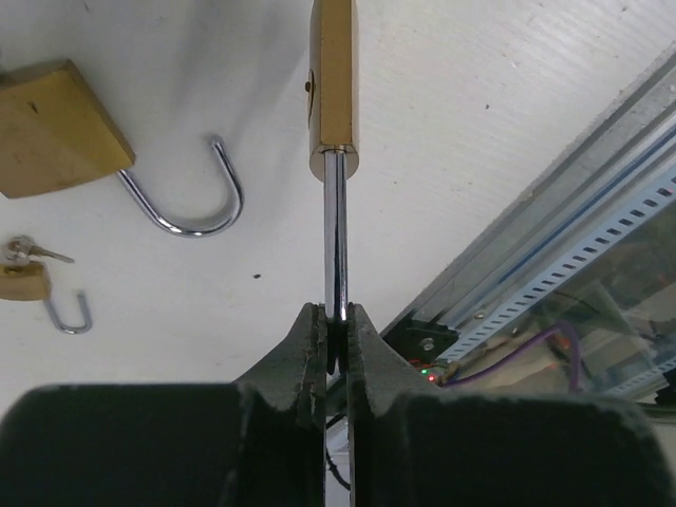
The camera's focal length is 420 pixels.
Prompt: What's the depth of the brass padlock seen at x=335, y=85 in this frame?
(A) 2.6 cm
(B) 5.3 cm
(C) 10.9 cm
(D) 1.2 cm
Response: C

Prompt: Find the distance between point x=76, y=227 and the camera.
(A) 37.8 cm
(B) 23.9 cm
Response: B

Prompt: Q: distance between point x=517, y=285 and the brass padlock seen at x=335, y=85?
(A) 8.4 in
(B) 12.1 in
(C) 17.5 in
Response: B

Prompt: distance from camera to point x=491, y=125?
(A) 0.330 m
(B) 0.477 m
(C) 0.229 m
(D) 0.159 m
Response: C

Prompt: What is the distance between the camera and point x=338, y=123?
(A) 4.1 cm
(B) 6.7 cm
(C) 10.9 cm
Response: C

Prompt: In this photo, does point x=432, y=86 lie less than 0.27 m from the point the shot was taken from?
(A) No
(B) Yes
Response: B

